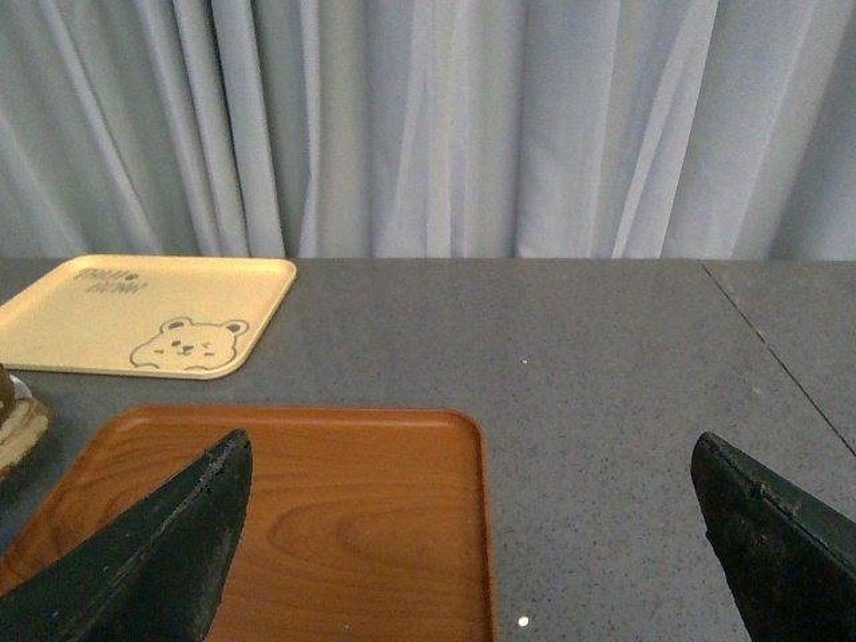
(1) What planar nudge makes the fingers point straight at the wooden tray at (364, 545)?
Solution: Translate 50 millimeters to the left and 226 millimeters down.
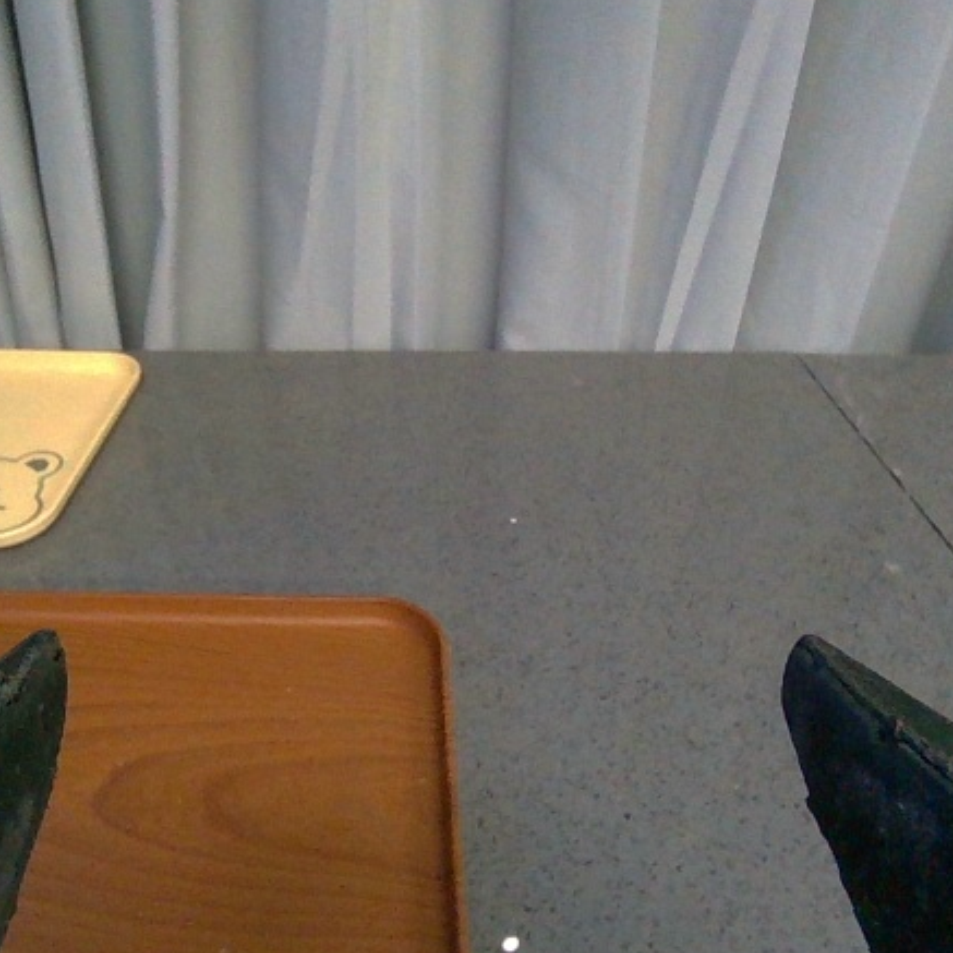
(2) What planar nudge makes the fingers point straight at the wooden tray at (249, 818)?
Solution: Translate 50 millimeters to the left and 226 millimeters down.
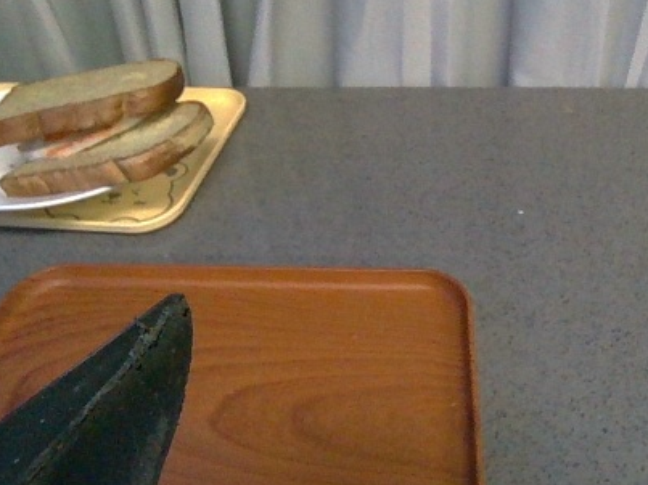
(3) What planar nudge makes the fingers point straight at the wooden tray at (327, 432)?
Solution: Translate 50 millimeters to the left and 226 millimeters down.
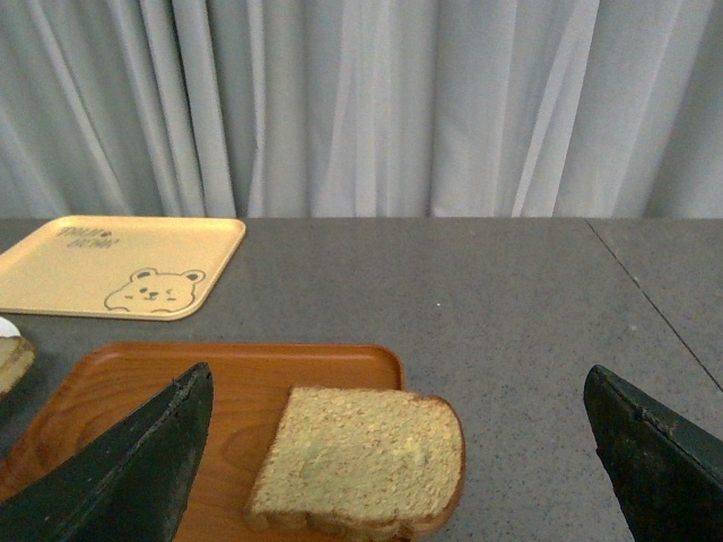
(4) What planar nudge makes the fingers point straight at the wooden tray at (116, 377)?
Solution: Translate 239 millimeters to the left and 223 millimeters down.
